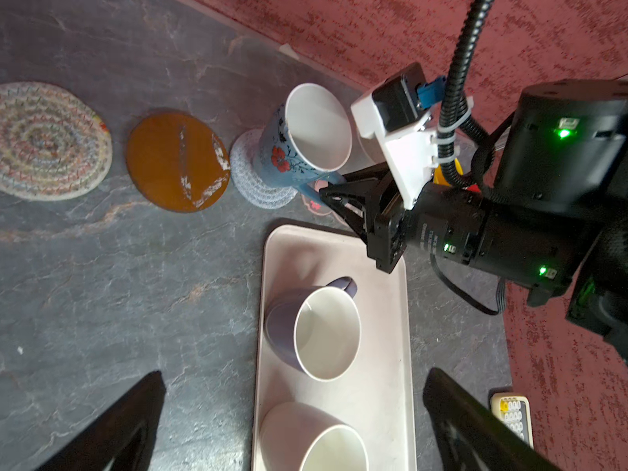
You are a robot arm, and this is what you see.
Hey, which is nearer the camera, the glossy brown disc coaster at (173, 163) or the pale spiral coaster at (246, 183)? the glossy brown disc coaster
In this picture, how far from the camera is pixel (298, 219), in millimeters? around 382 millimeters
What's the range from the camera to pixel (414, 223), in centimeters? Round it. around 23 centimeters
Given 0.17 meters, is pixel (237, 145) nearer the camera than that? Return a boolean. false
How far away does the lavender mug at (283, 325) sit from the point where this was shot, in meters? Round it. around 0.27 meters
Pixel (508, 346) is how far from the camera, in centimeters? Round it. around 73 centimeters
